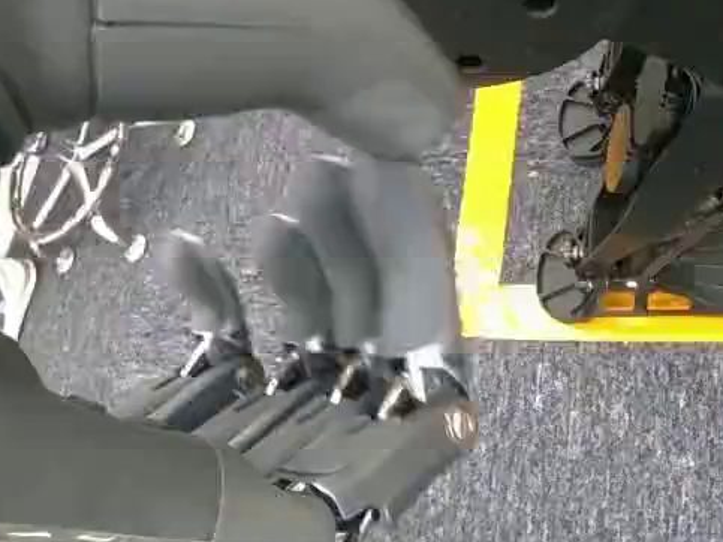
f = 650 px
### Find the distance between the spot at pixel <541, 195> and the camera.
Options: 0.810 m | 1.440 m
0.810 m

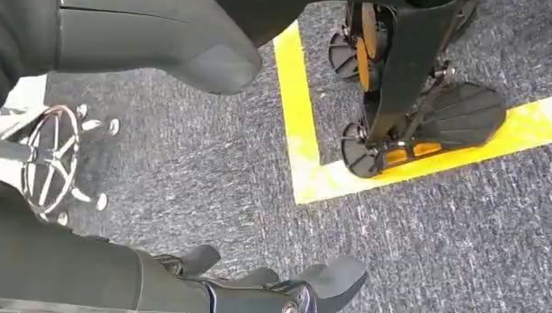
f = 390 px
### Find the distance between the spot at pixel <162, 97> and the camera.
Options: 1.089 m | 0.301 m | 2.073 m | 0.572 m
1.089 m

